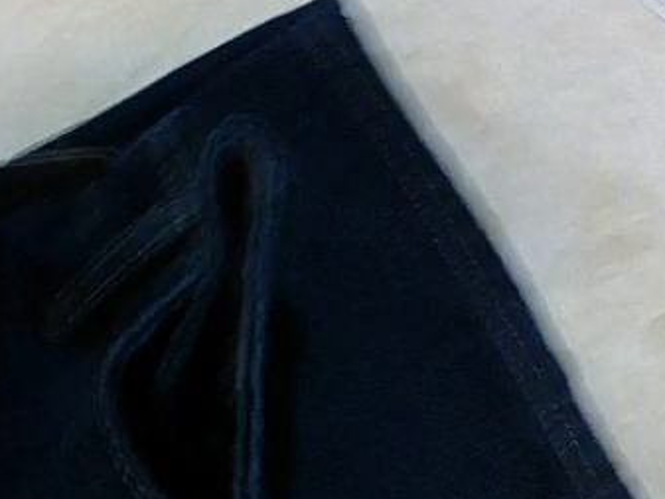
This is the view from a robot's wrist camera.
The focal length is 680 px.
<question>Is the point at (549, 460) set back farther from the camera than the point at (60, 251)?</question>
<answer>No</answer>
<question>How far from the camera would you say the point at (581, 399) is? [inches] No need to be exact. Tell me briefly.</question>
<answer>It's about 9 inches away.</answer>
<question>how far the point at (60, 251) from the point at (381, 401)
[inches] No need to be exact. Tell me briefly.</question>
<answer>They're about 5 inches apart.</answer>
